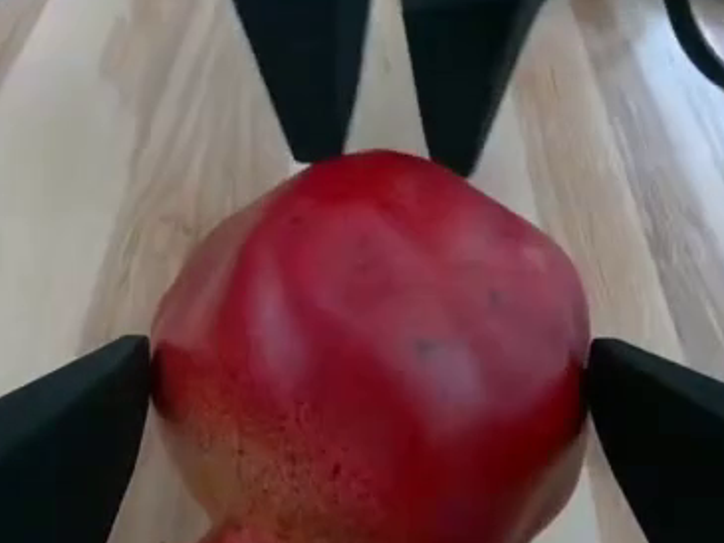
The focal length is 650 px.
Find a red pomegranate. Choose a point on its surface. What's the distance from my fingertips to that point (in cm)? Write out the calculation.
Where the fingertips would meet: pixel (373, 365), depth ≈ 10.9 cm
Red pomegranate: pixel (373, 339), depth ≈ 8.7 cm
Ahead = object depth - fingertip depth = 8.7 - 10.9 = -2.2 cm
Right of the fingertips ≈ -0.2 cm
Down from the fingertips ≈ -0.7 cm
Total distance = √(ahead² + right² + down²) = √((-2.2)² + (-0.2)² + (-0.7)²) = 2.3 cm
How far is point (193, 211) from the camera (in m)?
0.168
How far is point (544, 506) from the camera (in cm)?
9.5
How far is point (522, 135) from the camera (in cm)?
22.1
